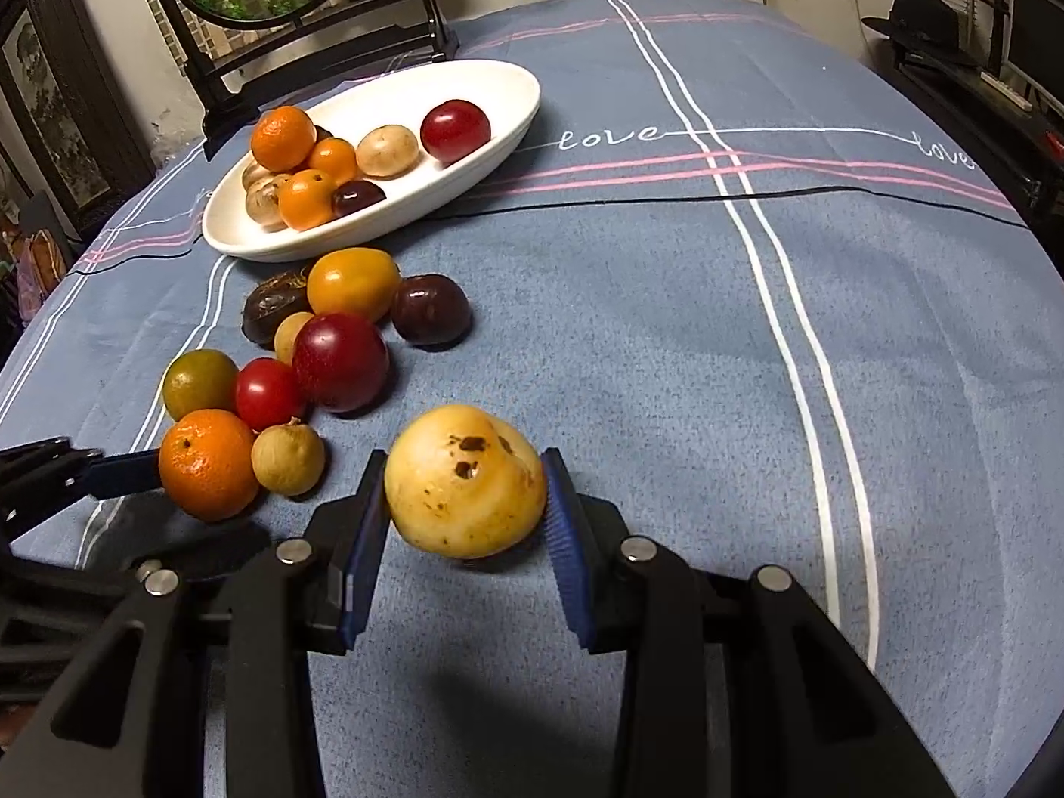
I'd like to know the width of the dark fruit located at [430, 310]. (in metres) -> 0.031
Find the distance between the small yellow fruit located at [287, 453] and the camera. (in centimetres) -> 14.8
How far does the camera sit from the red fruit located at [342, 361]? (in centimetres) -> 16.1
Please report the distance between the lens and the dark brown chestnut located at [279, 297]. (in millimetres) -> 206
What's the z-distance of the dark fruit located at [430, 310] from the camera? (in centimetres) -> 17.7
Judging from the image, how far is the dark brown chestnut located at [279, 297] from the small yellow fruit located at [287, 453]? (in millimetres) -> 88
